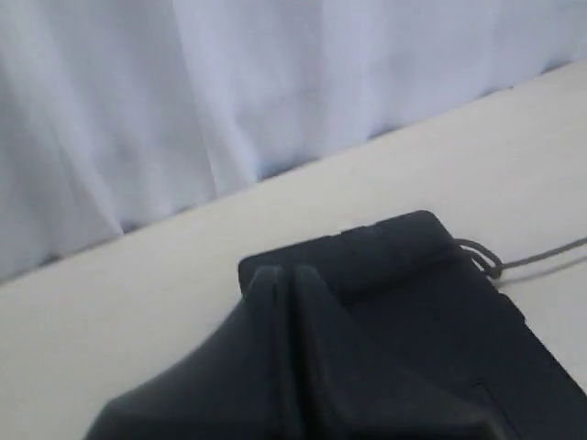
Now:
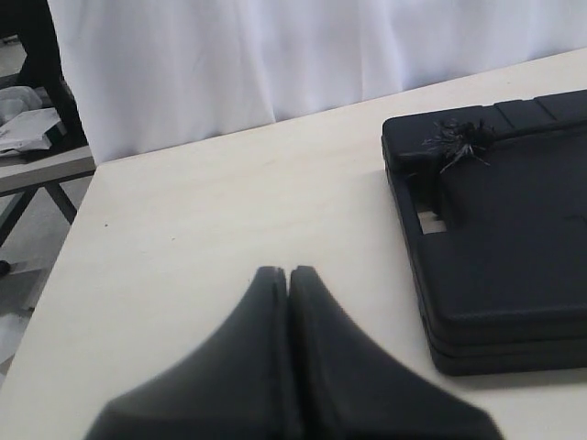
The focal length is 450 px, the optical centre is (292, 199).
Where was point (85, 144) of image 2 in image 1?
out of view
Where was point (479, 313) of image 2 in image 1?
out of view
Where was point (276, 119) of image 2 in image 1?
[124, 230]
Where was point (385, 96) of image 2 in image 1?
[240, 190]
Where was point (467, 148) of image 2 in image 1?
hidden
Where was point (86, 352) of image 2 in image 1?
out of view
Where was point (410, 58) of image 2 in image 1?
[260, 150]
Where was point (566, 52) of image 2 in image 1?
[400, 130]
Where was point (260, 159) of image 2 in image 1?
[107, 294]
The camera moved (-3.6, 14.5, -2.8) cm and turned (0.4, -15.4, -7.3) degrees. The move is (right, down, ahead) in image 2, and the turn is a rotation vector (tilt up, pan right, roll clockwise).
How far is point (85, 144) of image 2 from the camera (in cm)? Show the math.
In image 1: out of view, so can't triangulate
Estimated depth ~ 73.5 cm
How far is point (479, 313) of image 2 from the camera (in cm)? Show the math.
In image 1: out of view, so can't triangulate
Estimated depth ~ 25.9 cm
